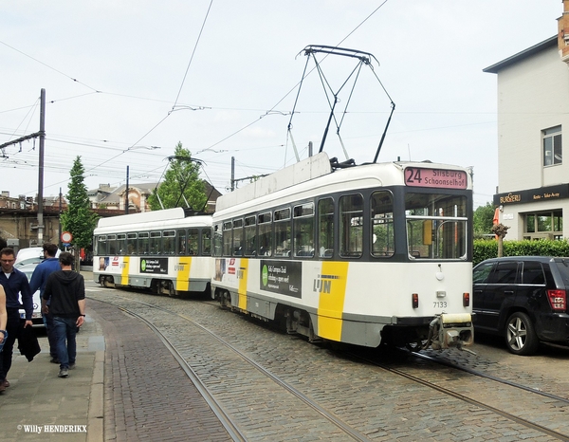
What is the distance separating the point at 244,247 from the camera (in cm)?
1386

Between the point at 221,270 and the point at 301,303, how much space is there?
20.8 feet

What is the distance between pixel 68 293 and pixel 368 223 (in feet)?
13.8

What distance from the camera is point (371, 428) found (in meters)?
5.60

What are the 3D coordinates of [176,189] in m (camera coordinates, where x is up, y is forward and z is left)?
(2.29, 43.00, 7.77)

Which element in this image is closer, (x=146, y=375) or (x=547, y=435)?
(x=547, y=435)

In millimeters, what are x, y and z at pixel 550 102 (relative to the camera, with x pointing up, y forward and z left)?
(4598, 23203, -10360)

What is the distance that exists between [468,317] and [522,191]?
1802 cm

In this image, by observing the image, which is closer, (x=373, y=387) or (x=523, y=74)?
(x=373, y=387)

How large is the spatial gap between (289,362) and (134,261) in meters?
16.7

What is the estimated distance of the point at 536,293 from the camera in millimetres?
9359

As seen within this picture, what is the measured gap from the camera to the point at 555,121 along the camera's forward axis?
22.9 metres

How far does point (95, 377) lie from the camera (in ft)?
25.5

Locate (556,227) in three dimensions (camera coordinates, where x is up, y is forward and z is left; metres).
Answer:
(-0.24, 23.14, -10.55)

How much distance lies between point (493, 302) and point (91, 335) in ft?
25.9

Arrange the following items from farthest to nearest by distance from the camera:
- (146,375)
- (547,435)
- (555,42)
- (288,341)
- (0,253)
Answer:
(555,42) → (288,341) → (146,375) → (0,253) → (547,435)

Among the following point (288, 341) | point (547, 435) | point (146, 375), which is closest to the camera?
point (547, 435)

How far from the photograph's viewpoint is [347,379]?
7684 millimetres

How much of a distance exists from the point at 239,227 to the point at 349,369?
665 centimetres

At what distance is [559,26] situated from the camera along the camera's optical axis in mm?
21828

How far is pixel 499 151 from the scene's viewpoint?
85.5ft

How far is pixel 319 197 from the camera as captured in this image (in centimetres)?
950

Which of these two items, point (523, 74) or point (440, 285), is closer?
point (440, 285)
